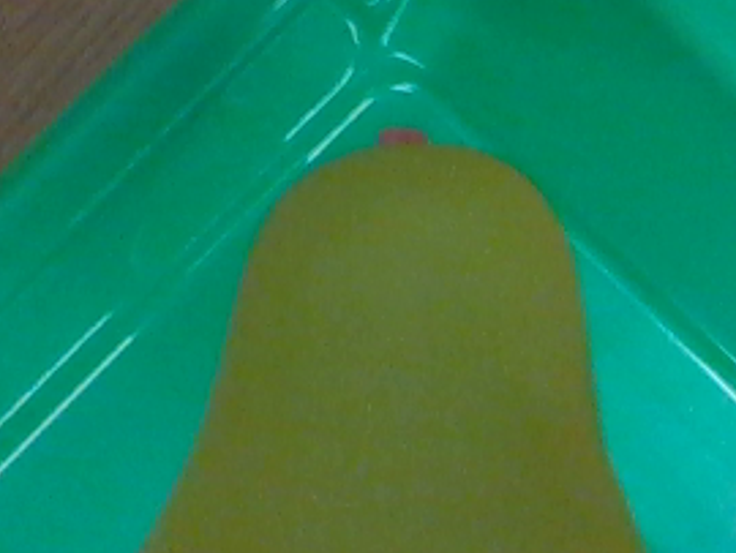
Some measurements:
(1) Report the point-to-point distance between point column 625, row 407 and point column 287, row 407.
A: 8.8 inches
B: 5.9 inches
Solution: A: 8.8 inches
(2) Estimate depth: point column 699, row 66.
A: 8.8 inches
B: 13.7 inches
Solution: A: 8.8 inches
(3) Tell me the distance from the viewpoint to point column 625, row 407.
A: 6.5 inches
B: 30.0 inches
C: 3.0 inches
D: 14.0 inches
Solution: D: 14.0 inches
